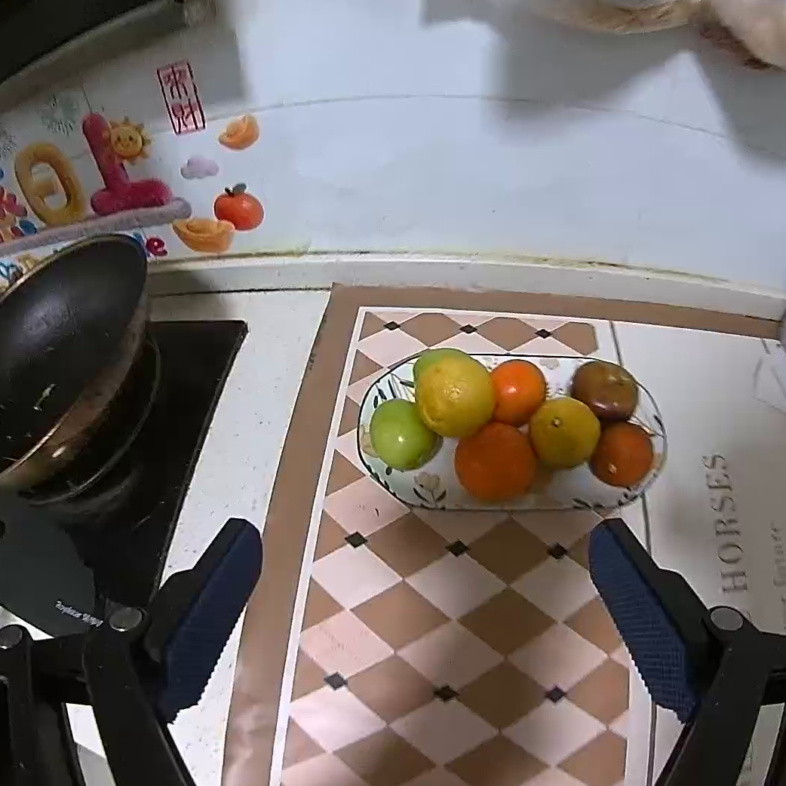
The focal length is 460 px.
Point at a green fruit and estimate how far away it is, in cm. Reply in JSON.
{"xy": [403, 434], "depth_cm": 36.1}
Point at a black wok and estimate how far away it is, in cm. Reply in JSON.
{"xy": [41, 364], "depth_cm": 40.5}
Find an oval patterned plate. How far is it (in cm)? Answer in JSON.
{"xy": [585, 489], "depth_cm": 36.8}
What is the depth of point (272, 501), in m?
0.387
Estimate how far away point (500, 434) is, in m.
0.354
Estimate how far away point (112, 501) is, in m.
0.378
